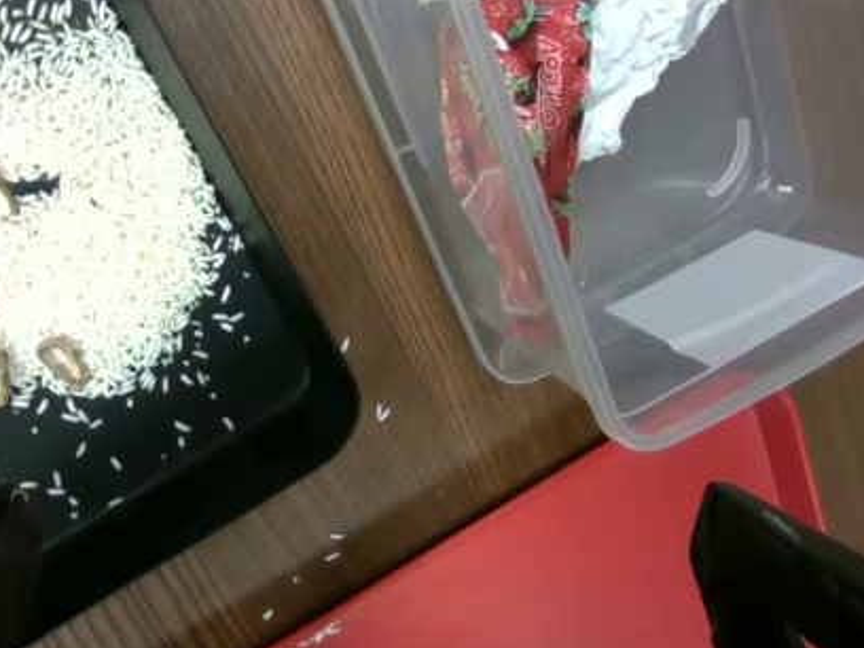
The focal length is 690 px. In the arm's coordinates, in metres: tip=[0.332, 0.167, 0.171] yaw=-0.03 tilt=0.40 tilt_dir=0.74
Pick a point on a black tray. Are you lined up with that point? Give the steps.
Black tray: pixel (191, 483)
Spot straight below the gripper: (229, 281)
Offset right in the picture ≈ -0.018 m
Offset up in the picture ≈ -0.082 m
Picture right, in the arm's axes = (cos(yaw), sin(yaw)) = (cos(-0.03), sin(-0.03)) = (1.000, -0.030)
Picture up, in the arm's axes = (-sin(yaw), cos(yaw)) = (0.030, 1.000)
Move = offset right × picture right + offset up × picture up = -0.018 × (1.000, -0.030) + (-0.082) × (0.030, 1.000) = (-0.020, -0.081) m
Target = tip + move = (0.332, 0.167) + (-0.020, -0.081) = (0.312, 0.086) m
Distance to move = √((-0.020)² + (-0.081)²) = 0.083 m
Lined up (within 0.02 m)? 0.083 ≥ 0.02, so no
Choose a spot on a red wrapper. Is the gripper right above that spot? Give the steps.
Red wrapper: pixel (536, 15)
Spot straight below the gripper: (229, 281)
Offset right in the picture ≈ 0.111 m
Offset up in the picture ≈ 0.099 m
Picture right, in the arm's axes = (cos(yaw), sin(yaw)) = (cos(-0.03), sin(-0.03)) = (1.000, -0.030)
Picture up, in the arm's axes = (-sin(yaw), cos(yaw)) = (0.030, 1.000)
Move = offset right × picture right + offset up × picture up = 0.111 × (1.000, -0.030) + 0.099 × (0.030, 1.000) = (0.114, 0.096) m
Target = tip + move = (0.332, 0.167) + (0.114, 0.096) = (0.446, 0.263) m
Distance to move = √(0.114² + 0.096²) = 0.149 m
Lined up (within 0.02 m)? 0.149 ≥ 0.02, so no
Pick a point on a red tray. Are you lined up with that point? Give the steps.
Red tray: pixel (564, 577)
Spot straight below the gripper: (229, 281)
Offset right in the picture ≈ 0.162 m
Offset up in the picture ≈ -0.161 m
Picture right, in the arm's axes = (cos(yaw), sin(yaw)) = (cos(-0.03), sin(-0.03)) = (1.000, -0.030)
Picture up, in the arm's axes = (-sin(yaw), cos(yaw)) = (0.030, 1.000)
Move = offset right × picture right + offset up × picture up = 0.162 × (1.000, -0.030) + (-0.161) × (0.030, 1.000) = (0.157, -0.166) m
Target = tip + move = (0.332, 0.167) + (0.157, -0.166) = (0.489, 0.001) m
Distance to move = √(0.157² + (-0.166)²) = 0.228 m
Lined up (within 0.02 m)? 0.228 ≥ 0.02, so no
